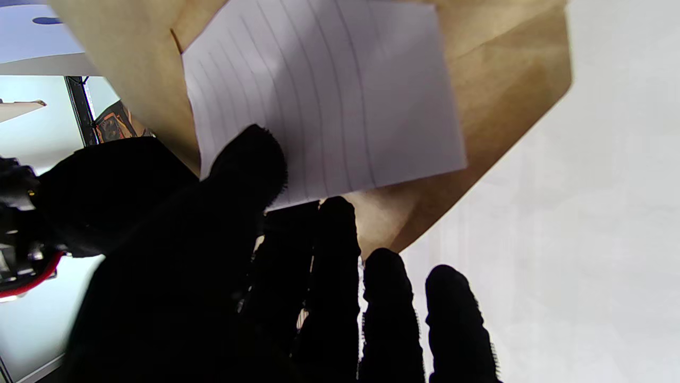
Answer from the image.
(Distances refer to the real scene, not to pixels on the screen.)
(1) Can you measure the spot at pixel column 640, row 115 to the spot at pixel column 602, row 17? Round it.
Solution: Between the spot at pixel column 640, row 115 and the spot at pixel column 602, row 17, the distance is 0.12 m.
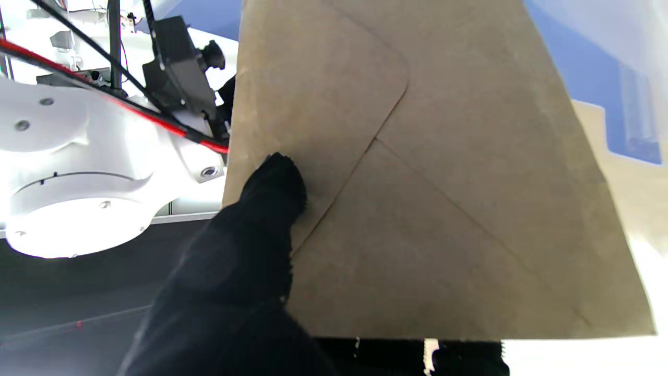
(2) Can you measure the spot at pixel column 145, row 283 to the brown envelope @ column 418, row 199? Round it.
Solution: Between the spot at pixel column 145, row 283 and the brown envelope @ column 418, row 199, the distance is 3.36 m.
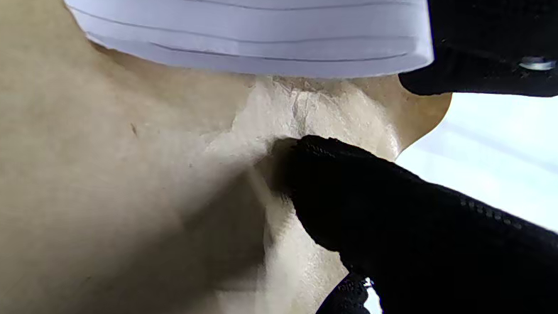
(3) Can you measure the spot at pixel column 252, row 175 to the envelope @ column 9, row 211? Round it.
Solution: Between the spot at pixel column 252, row 175 and the envelope @ column 9, row 211, the distance is 0.06 m.
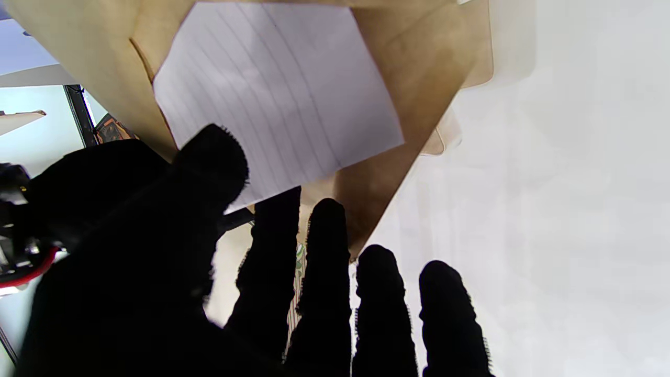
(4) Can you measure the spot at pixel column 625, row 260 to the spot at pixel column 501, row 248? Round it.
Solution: Between the spot at pixel column 625, row 260 and the spot at pixel column 501, row 248, the distance is 0.14 m.
